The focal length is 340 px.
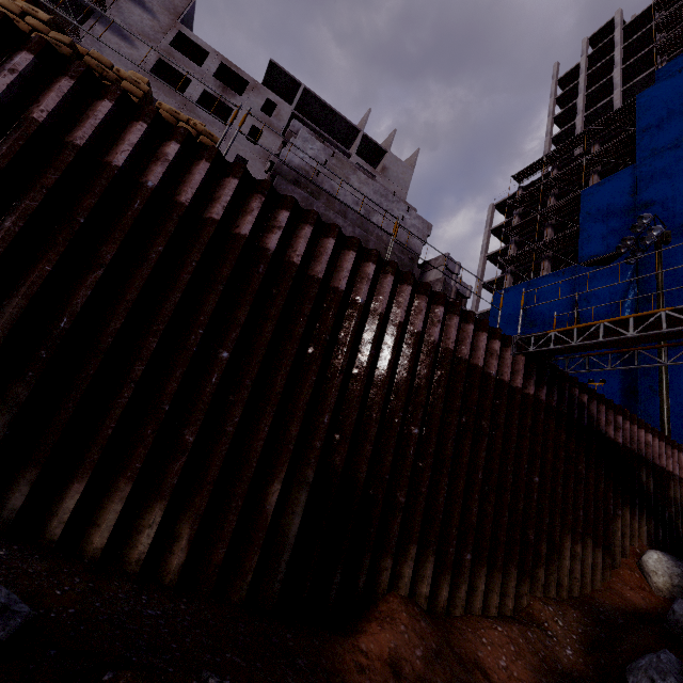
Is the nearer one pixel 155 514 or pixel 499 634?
pixel 155 514

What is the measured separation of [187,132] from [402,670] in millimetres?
8772

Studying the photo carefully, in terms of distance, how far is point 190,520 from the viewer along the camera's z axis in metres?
4.75

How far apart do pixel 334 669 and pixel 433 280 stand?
25.6ft

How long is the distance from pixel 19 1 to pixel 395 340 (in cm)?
883

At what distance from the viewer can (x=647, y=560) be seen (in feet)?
30.2

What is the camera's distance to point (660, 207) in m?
24.2

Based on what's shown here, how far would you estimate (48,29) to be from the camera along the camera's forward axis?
5.92 meters

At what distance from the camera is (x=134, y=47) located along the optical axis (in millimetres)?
29141

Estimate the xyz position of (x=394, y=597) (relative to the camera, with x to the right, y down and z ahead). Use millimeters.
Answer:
(902, 4365, 5832)

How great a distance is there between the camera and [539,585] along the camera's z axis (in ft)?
25.8

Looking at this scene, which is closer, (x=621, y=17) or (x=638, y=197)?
(x=638, y=197)

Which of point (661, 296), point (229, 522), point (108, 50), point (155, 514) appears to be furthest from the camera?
point (108, 50)

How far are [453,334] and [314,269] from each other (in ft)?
11.8

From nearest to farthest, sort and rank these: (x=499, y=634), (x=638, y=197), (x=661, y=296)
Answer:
(x=499, y=634)
(x=661, y=296)
(x=638, y=197)

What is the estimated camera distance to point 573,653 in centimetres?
656

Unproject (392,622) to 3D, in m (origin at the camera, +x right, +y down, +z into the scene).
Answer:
(0.81, 4.47, 5.43)

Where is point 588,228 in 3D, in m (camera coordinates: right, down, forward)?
(20.55, -9.37, 28.41)

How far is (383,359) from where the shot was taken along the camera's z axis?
6891 mm

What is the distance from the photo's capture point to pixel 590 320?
24.8m

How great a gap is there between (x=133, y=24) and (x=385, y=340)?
4005 cm

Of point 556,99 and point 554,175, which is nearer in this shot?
point 554,175

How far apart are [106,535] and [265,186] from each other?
5770mm
